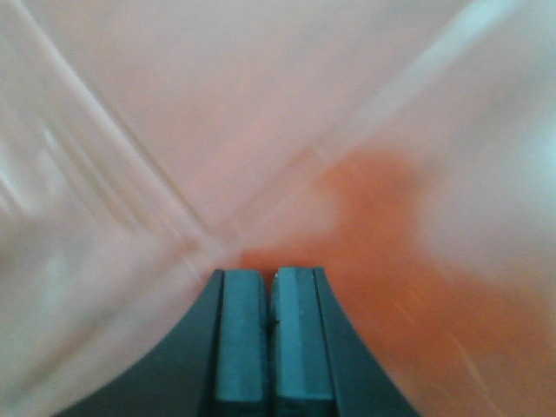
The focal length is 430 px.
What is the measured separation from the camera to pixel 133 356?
12.7 centimetres

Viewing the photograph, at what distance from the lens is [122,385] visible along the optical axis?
64 mm

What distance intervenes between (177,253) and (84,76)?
0.060 m

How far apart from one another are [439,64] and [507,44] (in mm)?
17

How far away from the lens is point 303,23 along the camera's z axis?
0.392 feet

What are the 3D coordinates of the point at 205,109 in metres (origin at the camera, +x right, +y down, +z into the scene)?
(-0.018, -0.023, 0.125)

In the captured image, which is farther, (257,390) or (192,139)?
(192,139)

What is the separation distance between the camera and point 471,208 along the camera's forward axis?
0.114 metres

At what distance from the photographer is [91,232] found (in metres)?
0.128

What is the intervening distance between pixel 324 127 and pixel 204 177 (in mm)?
37

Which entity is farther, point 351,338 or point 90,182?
point 90,182

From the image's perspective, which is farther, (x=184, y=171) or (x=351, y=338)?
(x=184, y=171)

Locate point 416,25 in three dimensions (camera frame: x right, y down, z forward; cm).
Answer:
(4.0, -4.4, 11.6)

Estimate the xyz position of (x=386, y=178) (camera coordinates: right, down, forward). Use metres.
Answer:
(0.032, -0.003, 0.117)

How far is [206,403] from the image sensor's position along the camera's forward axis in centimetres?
6.5

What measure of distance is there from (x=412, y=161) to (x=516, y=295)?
0.143ft

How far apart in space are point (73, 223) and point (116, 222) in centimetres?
1.3

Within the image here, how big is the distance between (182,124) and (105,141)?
2.4cm

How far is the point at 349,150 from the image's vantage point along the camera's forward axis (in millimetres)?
119

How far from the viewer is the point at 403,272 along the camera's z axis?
0.117 m

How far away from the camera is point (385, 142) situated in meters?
0.118
